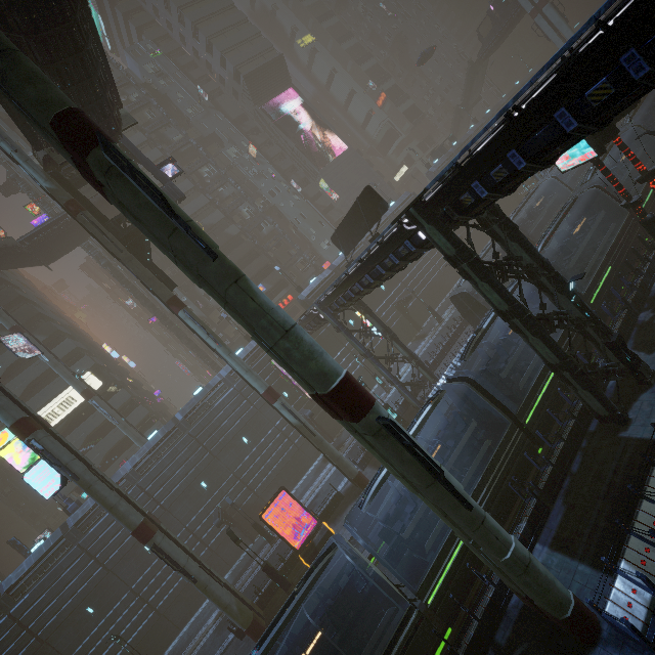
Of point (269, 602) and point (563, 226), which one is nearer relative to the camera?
point (269, 602)

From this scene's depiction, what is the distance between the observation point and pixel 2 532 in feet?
231

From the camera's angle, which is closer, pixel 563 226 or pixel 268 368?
pixel 563 226

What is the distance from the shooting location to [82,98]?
17.0 metres

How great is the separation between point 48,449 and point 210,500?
16918mm

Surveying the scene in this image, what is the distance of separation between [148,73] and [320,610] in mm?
70206

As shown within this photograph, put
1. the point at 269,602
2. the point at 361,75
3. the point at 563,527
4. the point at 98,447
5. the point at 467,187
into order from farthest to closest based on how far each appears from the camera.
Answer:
the point at 361,75 > the point at 98,447 > the point at 269,602 > the point at 563,527 > the point at 467,187

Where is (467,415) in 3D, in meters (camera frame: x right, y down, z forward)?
(6.73, 4.22, 15.78)

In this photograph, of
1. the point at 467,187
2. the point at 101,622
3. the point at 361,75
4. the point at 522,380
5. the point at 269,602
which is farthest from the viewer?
the point at 361,75

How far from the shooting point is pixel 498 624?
435 inches

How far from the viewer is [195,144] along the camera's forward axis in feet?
165

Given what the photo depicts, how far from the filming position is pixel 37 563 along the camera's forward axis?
27391 mm

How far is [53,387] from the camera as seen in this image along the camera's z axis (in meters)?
39.1

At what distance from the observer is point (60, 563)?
2736cm

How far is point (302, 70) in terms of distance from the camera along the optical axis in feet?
253

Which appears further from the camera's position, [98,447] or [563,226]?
[98,447]

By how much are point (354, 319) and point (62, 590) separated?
120 ft

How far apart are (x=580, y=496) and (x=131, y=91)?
69468 millimetres

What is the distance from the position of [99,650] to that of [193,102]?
224 ft

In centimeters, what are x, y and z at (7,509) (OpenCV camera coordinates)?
(-7513, 4268, 7694)

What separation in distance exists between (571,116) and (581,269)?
15406 millimetres

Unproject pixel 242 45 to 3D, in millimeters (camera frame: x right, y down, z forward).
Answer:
(-13830, -45630, 53000)

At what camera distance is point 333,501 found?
81.2 ft
